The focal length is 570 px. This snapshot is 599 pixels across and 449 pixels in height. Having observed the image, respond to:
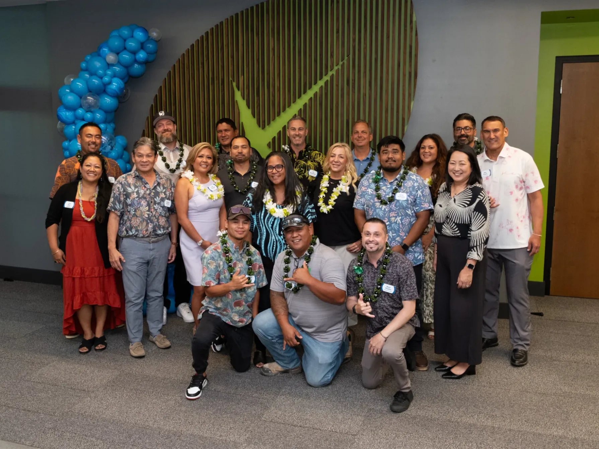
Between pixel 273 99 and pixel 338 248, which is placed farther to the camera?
pixel 273 99

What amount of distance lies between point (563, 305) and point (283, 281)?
3.21 metres

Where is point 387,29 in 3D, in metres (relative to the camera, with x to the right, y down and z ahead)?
(0.78, -1.72, 5.06)

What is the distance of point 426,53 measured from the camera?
5.02 meters

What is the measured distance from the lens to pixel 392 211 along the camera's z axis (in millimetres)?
3971

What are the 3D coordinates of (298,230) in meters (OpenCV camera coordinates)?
(-0.01, 0.04, 3.53)

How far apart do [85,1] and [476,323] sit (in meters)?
4.93

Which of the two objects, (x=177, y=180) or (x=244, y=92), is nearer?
(x=177, y=180)

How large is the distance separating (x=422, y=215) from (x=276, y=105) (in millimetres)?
2125

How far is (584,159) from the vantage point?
18.1 ft

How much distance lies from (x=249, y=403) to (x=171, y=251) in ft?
4.88

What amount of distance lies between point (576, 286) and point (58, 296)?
206 inches

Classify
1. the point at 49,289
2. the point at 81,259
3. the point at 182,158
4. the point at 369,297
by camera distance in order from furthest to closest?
the point at 49,289, the point at 182,158, the point at 81,259, the point at 369,297

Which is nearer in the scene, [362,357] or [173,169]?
[362,357]

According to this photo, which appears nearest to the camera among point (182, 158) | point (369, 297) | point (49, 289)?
point (369, 297)

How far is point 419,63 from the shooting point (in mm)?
5053

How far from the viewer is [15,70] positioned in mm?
6208

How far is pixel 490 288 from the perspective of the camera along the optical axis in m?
4.20

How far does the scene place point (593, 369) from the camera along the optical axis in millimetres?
3971

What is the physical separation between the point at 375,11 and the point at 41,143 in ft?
12.5

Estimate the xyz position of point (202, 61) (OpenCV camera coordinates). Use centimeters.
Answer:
(-95, -161, 562)

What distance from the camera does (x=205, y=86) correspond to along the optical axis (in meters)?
5.66

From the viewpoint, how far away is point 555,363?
4084mm
